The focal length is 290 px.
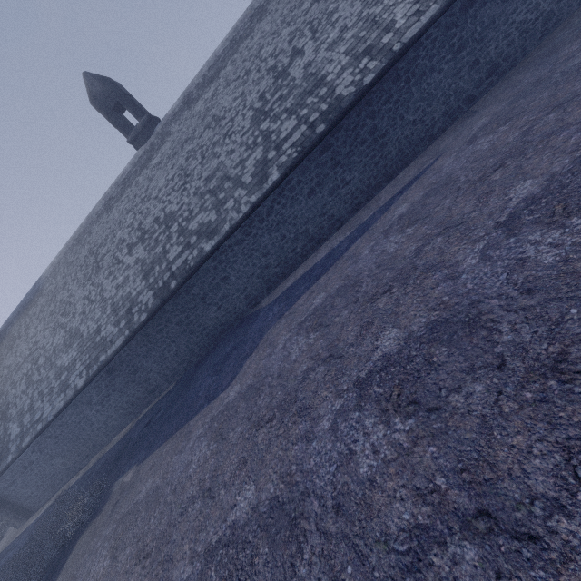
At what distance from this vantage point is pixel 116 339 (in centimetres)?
1268

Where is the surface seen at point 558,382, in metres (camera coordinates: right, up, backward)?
(2.38, -0.82, -2.57)

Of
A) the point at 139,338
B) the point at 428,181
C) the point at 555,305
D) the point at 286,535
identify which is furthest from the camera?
the point at 139,338

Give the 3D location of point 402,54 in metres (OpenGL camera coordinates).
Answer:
(3.44, 7.26, -8.91)

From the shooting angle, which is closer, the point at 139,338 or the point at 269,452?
the point at 269,452

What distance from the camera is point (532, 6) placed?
870 cm

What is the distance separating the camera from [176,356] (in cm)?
1295

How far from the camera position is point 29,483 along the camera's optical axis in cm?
1570

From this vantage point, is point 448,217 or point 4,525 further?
point 4,525

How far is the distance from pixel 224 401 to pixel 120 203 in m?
13.3

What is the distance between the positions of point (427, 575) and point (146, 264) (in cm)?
1333

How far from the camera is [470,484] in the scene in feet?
8.29

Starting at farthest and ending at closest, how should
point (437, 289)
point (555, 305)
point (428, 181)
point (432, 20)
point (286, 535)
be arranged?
point (432, 20) > point (428, 181) > point (437, 289) > point (286, 535) > point (555, 305)

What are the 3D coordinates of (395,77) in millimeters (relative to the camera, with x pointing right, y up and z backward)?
(3347, 6796, -9273)

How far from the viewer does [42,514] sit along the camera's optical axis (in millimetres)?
14617

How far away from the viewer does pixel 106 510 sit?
8.45 metres

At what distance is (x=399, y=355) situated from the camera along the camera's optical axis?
4207 millimetres

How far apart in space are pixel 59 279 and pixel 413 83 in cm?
1992

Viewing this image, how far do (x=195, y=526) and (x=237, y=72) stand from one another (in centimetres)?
1610

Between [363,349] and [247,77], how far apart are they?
43.1ft

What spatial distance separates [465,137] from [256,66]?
30.5 ft

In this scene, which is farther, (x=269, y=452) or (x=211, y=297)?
(x=211, y=297)

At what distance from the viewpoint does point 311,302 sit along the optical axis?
801 centimetres
